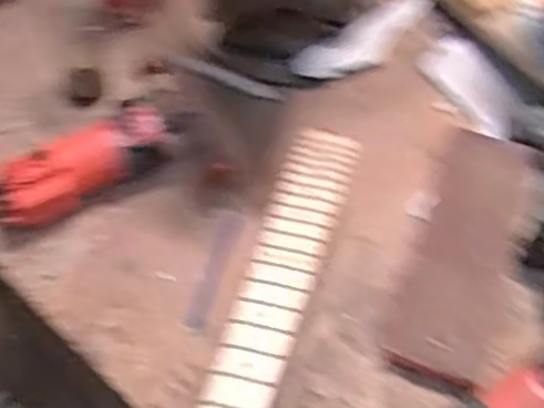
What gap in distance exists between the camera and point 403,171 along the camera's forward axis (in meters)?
0.858

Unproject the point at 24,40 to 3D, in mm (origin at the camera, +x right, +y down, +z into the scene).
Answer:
(-300, -200, 930)

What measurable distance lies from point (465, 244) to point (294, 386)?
0.247 m

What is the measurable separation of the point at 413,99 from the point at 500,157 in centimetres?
13.2

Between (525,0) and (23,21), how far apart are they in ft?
2.037

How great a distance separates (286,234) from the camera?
707mm

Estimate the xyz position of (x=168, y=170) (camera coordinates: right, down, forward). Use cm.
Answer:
(-11.2, -3.8, 83.6)

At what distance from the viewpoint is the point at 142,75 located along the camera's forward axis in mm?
900

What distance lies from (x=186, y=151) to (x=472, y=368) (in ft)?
1.211

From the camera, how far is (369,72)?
94.1cm

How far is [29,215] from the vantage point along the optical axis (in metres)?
0.768

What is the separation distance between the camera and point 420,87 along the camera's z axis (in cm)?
94.3

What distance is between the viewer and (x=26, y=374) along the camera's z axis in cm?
143.9

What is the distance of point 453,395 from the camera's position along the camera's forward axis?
71.1 centimetres

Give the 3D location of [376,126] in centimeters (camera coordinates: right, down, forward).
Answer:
(12.3, -9.2, 89.7)

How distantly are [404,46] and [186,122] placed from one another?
317 mm

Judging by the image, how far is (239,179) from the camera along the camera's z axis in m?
0.817

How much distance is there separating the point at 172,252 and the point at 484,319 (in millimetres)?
323

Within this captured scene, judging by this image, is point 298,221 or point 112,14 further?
point 112,14
